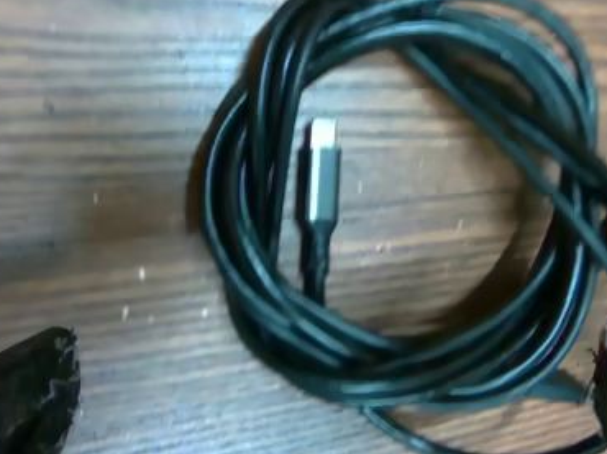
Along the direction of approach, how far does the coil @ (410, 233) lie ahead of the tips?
2.7 inches
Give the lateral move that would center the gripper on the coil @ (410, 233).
Right 0.8 inches
